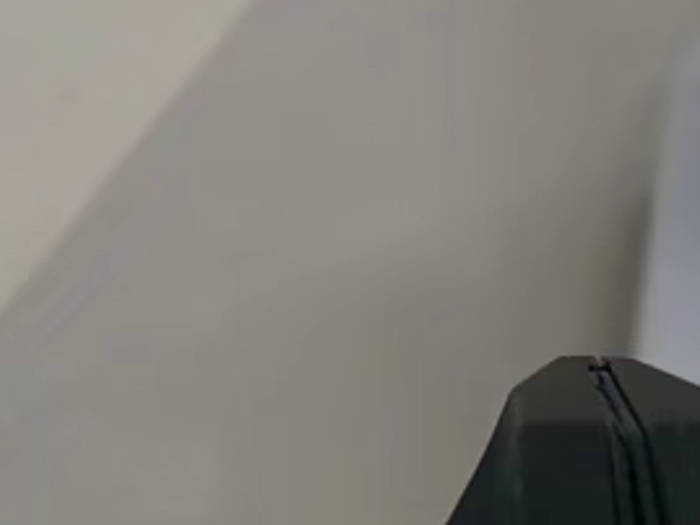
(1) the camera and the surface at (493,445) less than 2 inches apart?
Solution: no
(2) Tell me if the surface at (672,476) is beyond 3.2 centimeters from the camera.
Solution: yes
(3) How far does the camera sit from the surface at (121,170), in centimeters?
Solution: 34.2 centimeters
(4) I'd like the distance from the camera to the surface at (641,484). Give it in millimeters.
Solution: 66 millimeters
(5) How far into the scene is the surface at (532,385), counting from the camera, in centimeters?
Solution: 8.1 centimeters
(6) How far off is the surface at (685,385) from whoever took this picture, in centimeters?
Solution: 7.8 centimeters
